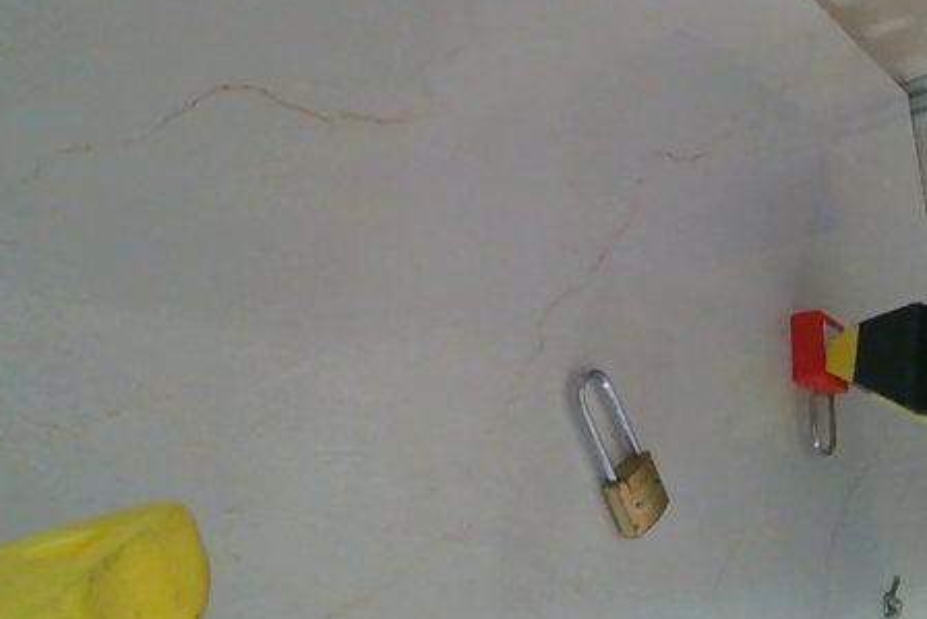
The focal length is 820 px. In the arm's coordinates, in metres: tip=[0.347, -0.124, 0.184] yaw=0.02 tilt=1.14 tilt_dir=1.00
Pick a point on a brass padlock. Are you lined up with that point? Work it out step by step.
Brass padlock: at (632, 489)
Going straight down, the gripper lands at: (56, 571)
Error right in the image ≈ 0.211 m
Error up in the image ≈ 0.036 m
Image right, in the arm's axes = (cos(yaw), sin(yaw)) = (cos(0.02), sin(0.02)) = (1.000, 0.020)
Image up, in the arm's axes = (-sin(yaw), cos(yaw)) = (-0.020, 1.000)
Move = error right × image right + error up × image up = 0.211 × (1.000, 0.020) + 0.036 × (-0.020, 1.000) = (0.210, 0.040) m
Goal = tip + move = (0.347, -0.124) + (0.210, 0.040) = (0.557, -0.084) m
Distance to move = √(0.210² + 0.040²) = 0.214 m
Lined up (within 0.02 m)? 0.214 ≥ 0.02, so no
